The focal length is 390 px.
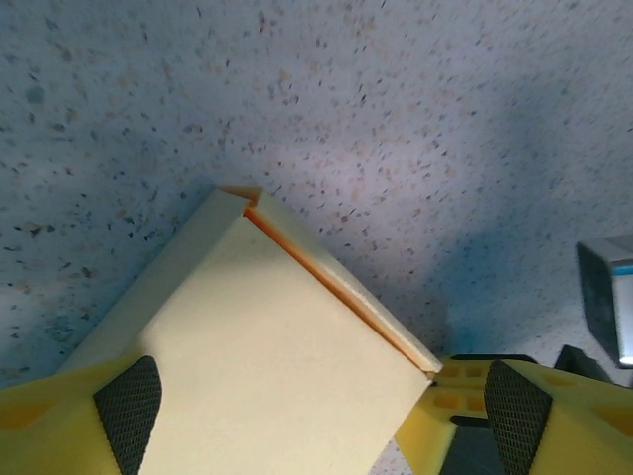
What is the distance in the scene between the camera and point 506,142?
0.203 m

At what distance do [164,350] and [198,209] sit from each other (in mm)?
52

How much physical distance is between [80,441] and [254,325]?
53 mm

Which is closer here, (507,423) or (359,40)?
(507,423)

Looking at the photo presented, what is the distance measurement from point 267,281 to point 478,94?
5.75 inches

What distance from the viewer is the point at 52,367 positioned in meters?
0.124

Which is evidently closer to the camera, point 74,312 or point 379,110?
point 74,312

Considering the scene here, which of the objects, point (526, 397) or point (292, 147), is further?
point (292, 147)

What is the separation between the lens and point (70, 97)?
113 millimetres

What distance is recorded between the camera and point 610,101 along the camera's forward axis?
9.48 inches

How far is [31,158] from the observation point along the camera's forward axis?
0.111 metres

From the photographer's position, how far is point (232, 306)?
0.354 ft

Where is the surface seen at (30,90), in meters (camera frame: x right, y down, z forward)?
(-0.081, -0.042, 0.108)

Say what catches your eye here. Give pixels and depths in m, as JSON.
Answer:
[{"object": "box", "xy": [267, 356], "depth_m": 0.115}]

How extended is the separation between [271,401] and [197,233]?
57mm

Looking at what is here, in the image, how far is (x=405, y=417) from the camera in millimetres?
148

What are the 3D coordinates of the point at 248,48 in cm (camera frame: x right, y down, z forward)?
(-2.4, -6.6, 13.4)

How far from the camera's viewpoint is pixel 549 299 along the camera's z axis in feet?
0.818
